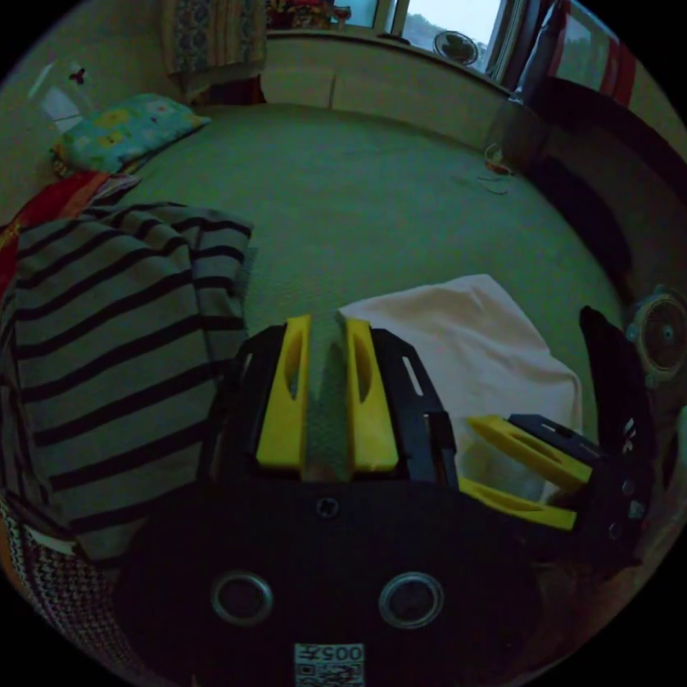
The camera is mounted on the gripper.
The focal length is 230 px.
Looking at pixel (263, 323) and pixel (280, 232), what sits nearer the lens is pixel (263, 323).
Between pixel (472, 255) and pixel (164, 215), the nearer to the camera turns out to be pixel (164, 215).
In the real scene, pixel (263, 323) and pixel (280, 232) are separated by 22.8 cm, point to point.
Seen from the camera, pixel (189, 415) lies at a depth of 20.1 cm.
Pixel (177, 318) lies at roughly 21.2 cm from the camera.
